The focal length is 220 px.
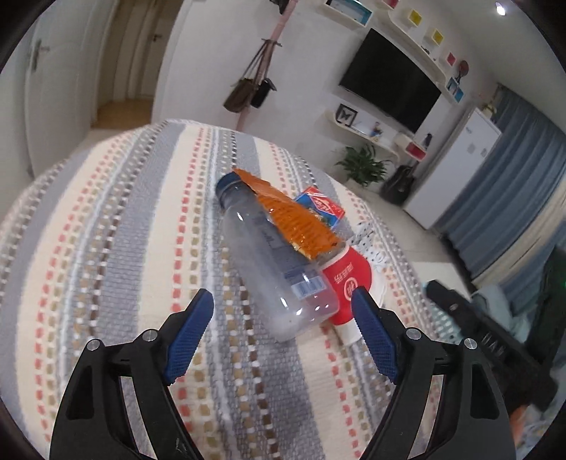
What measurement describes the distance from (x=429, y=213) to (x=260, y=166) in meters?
2.671

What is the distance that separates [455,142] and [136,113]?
3.603 m

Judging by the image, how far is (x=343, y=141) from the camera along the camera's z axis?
1845 millimetres

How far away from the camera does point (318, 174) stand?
0.342 m

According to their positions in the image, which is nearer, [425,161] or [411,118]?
[411,118]

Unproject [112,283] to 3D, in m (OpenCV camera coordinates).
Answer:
(-0.129, 0.036, 0.125)

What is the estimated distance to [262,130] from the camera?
64.12 inches

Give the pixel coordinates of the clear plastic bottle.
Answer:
[271,262]

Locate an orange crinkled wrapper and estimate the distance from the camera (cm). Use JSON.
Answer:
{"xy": [295, 219], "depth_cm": 17.0}

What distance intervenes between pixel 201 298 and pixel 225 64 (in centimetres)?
165.4

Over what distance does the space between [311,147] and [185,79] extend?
121.8cm

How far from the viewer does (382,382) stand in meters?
0.157

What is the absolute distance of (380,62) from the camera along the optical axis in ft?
3.968

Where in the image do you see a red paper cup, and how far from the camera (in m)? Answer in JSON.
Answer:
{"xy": [348, 283], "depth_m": 0.167}

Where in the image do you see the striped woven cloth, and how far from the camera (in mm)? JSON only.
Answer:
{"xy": [117, 226], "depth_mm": 154}

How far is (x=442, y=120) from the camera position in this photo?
1757mm

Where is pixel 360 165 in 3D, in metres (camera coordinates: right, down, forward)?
(0.691, -0.625, 1.798)

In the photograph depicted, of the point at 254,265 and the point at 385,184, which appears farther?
the point at 385,184

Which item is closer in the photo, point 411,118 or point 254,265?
point 254,265

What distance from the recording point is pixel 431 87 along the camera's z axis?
137.0 centimetres

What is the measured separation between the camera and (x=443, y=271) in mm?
1071
